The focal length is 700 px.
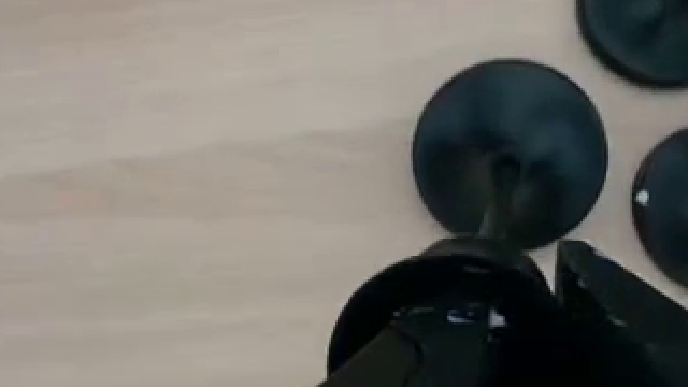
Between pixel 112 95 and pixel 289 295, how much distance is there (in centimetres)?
10.2

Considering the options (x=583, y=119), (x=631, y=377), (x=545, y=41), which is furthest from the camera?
(x=545, y=41)

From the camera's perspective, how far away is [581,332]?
0.286 feet

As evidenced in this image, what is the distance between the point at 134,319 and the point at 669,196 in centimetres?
19.4

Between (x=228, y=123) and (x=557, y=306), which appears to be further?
(x=228, y=123)

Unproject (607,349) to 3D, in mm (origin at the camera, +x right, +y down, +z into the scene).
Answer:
(30, 18, 77)

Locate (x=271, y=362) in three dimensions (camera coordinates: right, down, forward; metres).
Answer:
(-0.023, 0.057, 0.250)

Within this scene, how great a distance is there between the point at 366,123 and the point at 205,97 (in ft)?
0.204

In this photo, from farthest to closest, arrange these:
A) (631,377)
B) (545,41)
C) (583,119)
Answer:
(545,41) > (583,119) > (631,377)

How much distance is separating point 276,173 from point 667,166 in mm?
146

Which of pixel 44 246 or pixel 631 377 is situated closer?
pixel 631 377

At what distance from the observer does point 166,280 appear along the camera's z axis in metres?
0.260

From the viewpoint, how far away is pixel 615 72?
264 millimetres

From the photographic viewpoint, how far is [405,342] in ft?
0.238

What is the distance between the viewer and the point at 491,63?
0.862 feet

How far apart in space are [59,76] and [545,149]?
0.185 meters

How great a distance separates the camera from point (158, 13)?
0.286 m

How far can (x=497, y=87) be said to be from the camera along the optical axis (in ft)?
0.840

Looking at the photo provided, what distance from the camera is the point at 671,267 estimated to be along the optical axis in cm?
23.9

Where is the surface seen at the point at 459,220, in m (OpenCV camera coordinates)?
(0.042, 0.010, 0.250)

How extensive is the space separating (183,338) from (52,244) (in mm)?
58

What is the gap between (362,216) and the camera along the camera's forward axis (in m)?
0.260

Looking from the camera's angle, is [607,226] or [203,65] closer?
[607,226]
